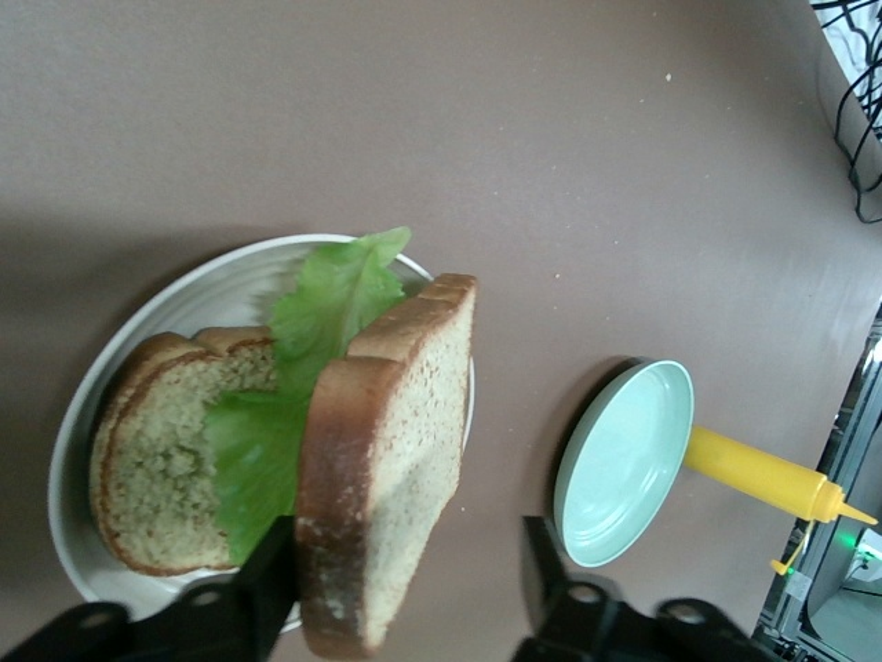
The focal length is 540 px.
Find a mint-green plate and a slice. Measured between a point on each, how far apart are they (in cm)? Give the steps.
Mint-green plate: pixel (626, 448), depth ≈ 51.6 cm
Slice: pixel (152, 493), depth ≈ 20.8 cm
Difference across the image ≈ 29.4 cm
Depth difference = 51.6 - 20.8 = 30.8 cm
Distance = sqrt(difference across the image^2 + depth difference^2) = sqrt(29.4^2 + 30.8^2) = 42.6 cm
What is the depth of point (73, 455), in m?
0.19
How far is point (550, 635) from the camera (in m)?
0.09
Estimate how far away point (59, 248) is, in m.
0.19
